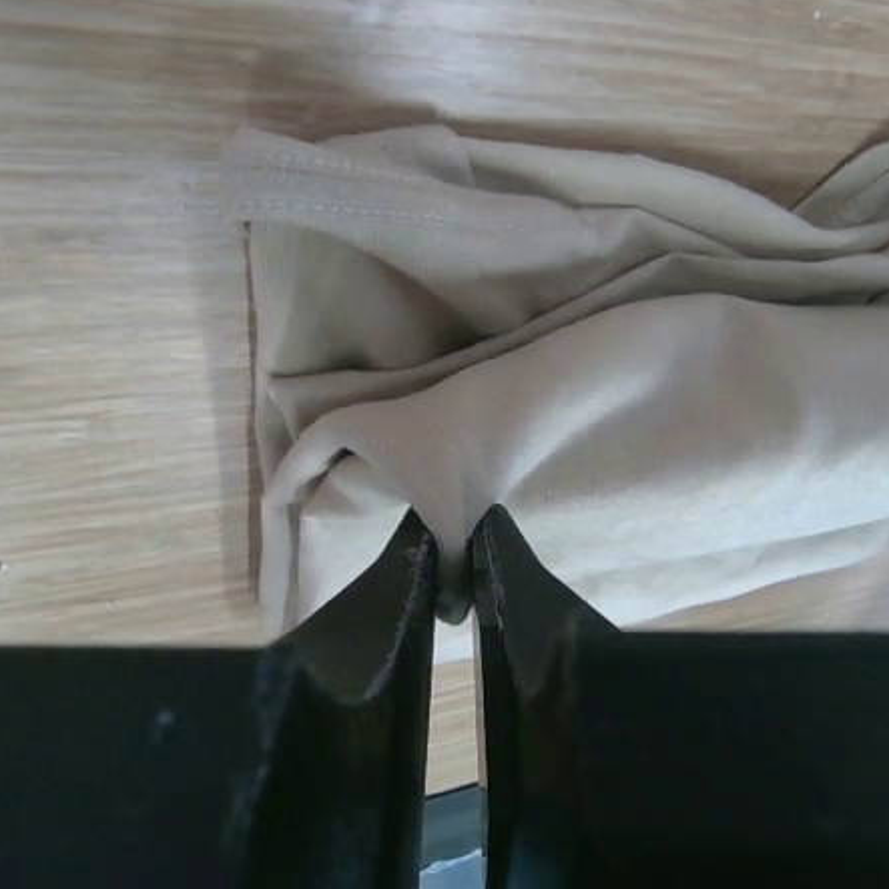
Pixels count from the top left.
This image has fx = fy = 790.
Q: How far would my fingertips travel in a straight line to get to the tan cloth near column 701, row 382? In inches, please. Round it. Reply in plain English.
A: Straight-line range from the fingertips to the tan cloth near column 701, row 382: 3 in.
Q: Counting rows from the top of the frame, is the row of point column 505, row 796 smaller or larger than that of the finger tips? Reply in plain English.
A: The row number is larger for point column 505, row 796.
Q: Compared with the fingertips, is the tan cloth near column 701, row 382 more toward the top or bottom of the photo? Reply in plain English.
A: The tan cloth near column 701, row 382 is nearer the top of the photo than the fingertips.
